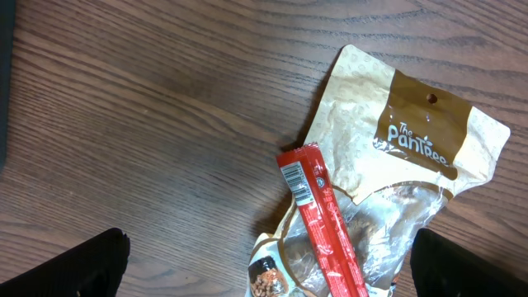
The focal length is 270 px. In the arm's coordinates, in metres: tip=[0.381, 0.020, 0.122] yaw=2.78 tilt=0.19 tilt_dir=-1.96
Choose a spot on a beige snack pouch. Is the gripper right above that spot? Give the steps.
Beige snack pouch: at (411, 144)
Where the gripper would land: (262, 149)
Error right in the picture ≈ 0.107 m
Error up in the picture ≈ 0.011 m
Picture right, in the arm's axes = (cos(yaw), sin(yaw)) = (cos(2.78), sin(2.78)) = (-0.935, 0.354)
Picture up, in the arm's axes = (-sin(yaw), cos(yaw)) = (-0.354, -0.935)
Move = error right · picture right + error up · picture up = 0.107 · (-0.935, 0.354) + 0.011 · (-0.354, -0.935) = (-0.104, 0.028) m
New position = tip + move = (0.381, 0.020) + (-0.104, 0.028) = (0.277, 0.048) m
Length of the move = √((-0.104)² + 0.028²) = 0.108 m
Lined up (within 0.02 m)? 0.108 ≥ 0.02, so no
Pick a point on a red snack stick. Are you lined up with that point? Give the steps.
Red snack stick: at (301, 162)
Where the gripper would land: (262, 149)
Error right in the picture ≈ 0.028 m
Error up in the picture ≈ -0.004 m
Picture right, in the arm's axes = (cos(yaw), sin(yaw)) = (cos(2.78), sin(2.78)) = (-0.935, 0.354)
Picture up, in the arm's axes = (-sin(yaw), cos(yaw)) = (-0.354, -0.935)
Move = error right · picture right + error up · picture up = 0.028 · (-0.935, 0.354) + (-0.004) · (-0.354, -0.935) = (-0.025, 0.014) m
New position = tip + move = (0.381, 0.020) + (-0.025, 0.014) = (0.356, 0.034) m
Length of the move = √((-0.025)² + 0.014²) = 0.029 m
Lined up (within 0.02 m)? 0.029 ≥ 0.02, so no
